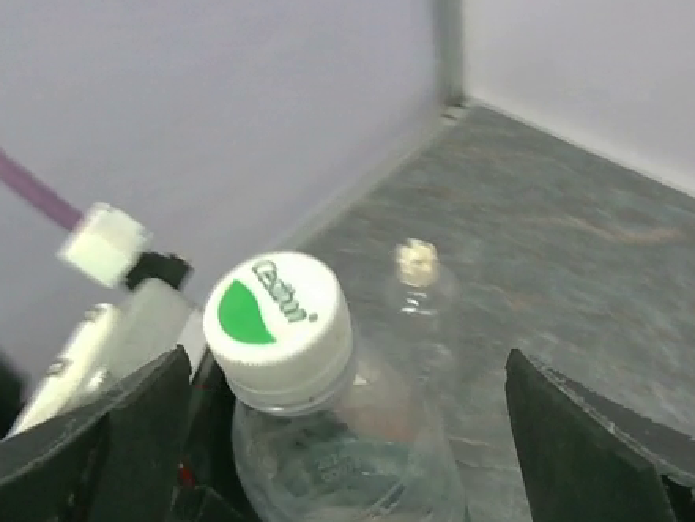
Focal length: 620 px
(1) What's the depth to point [76, 141]? Don't use digits.
Solution: Sixty centimetres
(2) I need the actual distance from point [429, 71] to point [188, 160], not the on-screen one. Don't use digits.
Solution: Forty-two centimetres
(3) How long would a straight line from point [76, 141] to point [87, 368] be? Don't use digits.
Solution: Fifty centimetres
(4) Does point [429, 71] lie farther from the camera than point [87, 368]?
Solution: Yes
(5) From the camera, how far is point [443, 287]? Don't use digits.
Solution: Fifty-four centimetres
(6) In the actual world, point [432, 286] is how far from point [572, 398]? Don't use digits.
Solution: Forty-three centimetres
